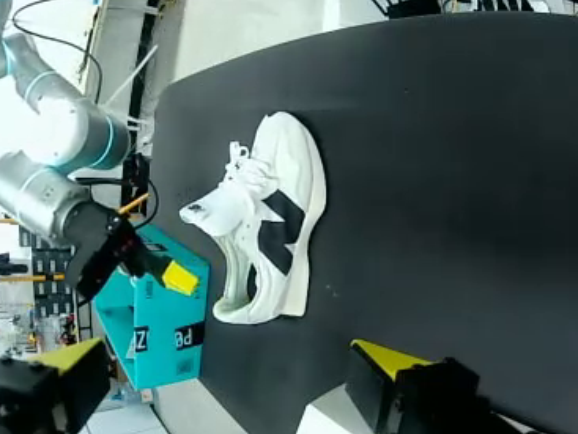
What's the distance from my viewpoint to the surface at column 158, row 301, in cm?
approximately 57.6 cm

Give the 3D distance separating the surface at column 484, row 227 and the surface at column 482, row 252. Give it in cm.
approximately 2.4 cm

How far off is the surface at column 482, row 252 from whoever took this picture, in cm?
approximately 29.0 cm

does the surface at column 440, row 82 exceed 10 cm in distance from the camera
yes

Which one is farther, camera-wise: the surface at column 114, row 44 or the surface at column 403, row 219?
the surface at column 114, row 44

The surface at column 484, row 227 vs the surface at column 167, row 8, which is nearer the lens?
the surface at column 484, row 227

